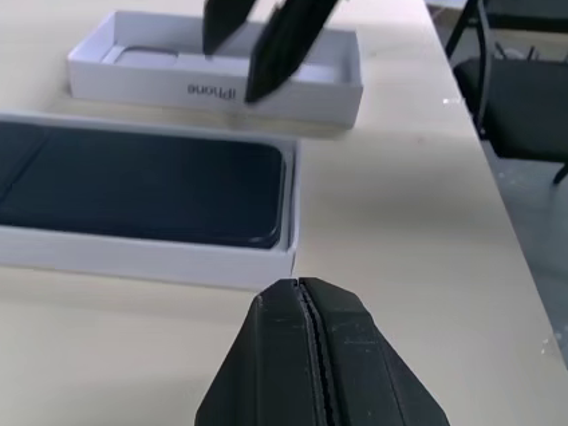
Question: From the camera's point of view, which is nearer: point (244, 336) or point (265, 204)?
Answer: point (244, 336)

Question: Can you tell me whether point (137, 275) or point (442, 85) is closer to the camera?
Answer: point (137, 275)

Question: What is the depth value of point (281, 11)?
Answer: 26.8 cm

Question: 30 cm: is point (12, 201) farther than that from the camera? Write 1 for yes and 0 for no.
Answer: 0

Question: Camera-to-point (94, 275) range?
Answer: 19.7 cm

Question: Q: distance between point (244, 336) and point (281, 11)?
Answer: 22.3 cm

